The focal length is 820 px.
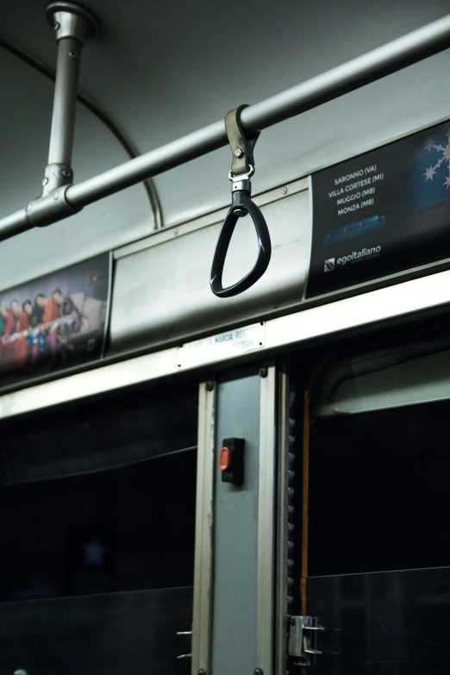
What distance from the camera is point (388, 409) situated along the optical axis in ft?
7.86

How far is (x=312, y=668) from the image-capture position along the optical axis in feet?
7.63

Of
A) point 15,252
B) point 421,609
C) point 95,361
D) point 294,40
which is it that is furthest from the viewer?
point 15,252

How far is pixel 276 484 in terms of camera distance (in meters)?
2.51

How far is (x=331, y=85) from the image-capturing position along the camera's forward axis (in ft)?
6.04

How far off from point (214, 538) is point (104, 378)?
78 cm

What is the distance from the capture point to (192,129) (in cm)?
304

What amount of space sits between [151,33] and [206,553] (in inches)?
67.1

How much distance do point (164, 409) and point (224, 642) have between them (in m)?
0.85

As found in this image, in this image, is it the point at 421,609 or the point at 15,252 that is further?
the point at 15,252

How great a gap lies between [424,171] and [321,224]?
14.5 inches

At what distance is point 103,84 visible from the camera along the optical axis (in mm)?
2979

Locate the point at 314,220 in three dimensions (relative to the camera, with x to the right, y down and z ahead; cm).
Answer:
(28, -37, 258)

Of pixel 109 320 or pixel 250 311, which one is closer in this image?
pixel 250 311

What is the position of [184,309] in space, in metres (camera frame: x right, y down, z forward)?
(-0.14, -0.10, 2.90)

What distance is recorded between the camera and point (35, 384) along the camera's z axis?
3.30 m

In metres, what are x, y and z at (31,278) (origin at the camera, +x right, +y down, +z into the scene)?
(-0.86, -0.26, 3.62)

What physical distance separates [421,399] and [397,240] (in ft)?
1.51

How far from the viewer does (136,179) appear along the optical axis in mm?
2184

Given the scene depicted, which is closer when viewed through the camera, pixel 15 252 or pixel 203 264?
pixel 203 264

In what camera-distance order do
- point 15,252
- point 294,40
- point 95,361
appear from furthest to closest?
point 15,252
point 95,361
point 294,40

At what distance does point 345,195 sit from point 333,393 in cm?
62

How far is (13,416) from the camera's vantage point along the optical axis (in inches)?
131
